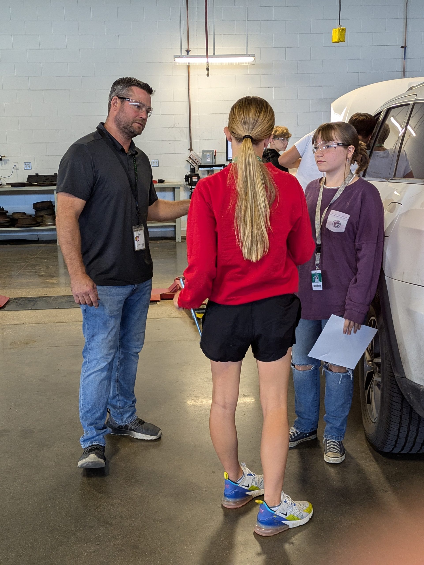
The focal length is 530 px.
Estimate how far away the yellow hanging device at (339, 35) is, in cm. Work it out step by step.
Opposite edges: (338, 26), (338, 42)
Physical size: about 25.0 cm
Size in pixels = 42 - 26 = 16 px
Distance from the camera = focal length * physical size / size in pixels = 530 * 25.0 / 16 = 828.1 cm
